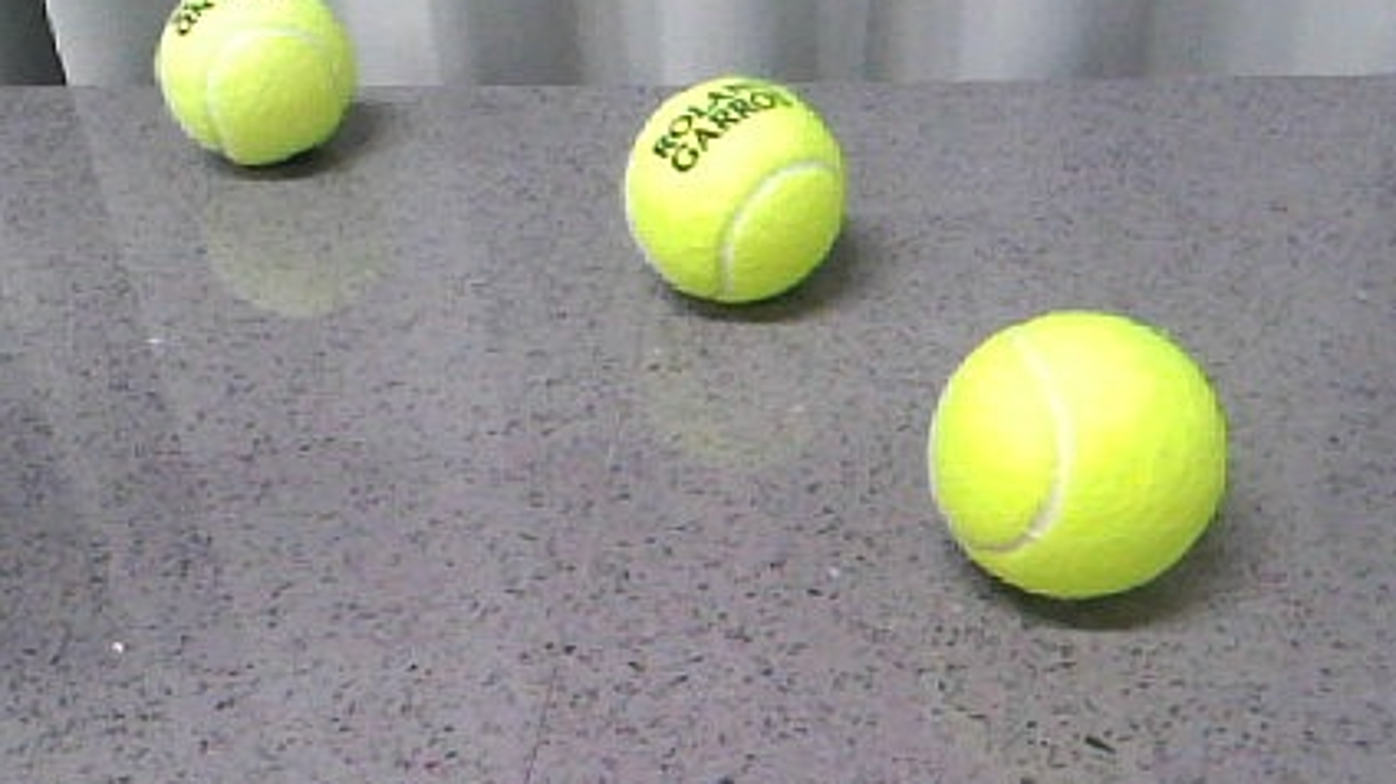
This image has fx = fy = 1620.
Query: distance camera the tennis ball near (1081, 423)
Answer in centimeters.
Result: About 35.1cm.
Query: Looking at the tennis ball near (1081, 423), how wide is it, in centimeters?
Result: About 6.4cm.
